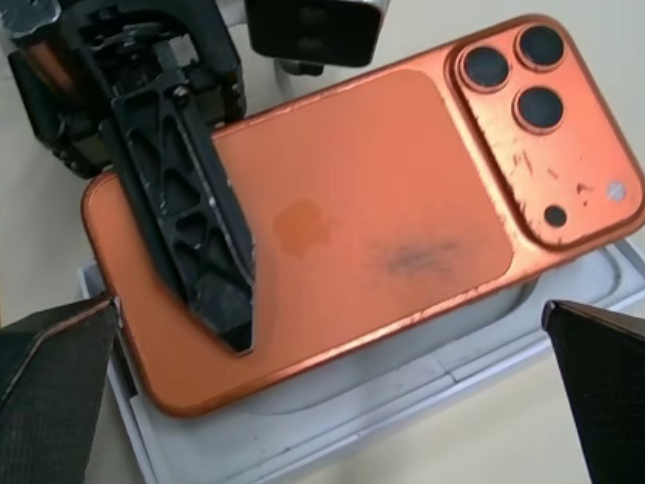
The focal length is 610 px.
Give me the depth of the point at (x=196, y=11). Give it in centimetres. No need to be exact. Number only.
17
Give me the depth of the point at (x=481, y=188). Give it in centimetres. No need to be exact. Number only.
19
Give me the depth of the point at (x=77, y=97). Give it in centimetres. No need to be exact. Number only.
17
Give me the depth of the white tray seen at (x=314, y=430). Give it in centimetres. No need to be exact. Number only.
19
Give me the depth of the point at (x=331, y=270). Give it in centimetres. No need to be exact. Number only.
18
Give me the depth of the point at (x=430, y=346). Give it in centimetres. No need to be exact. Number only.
21
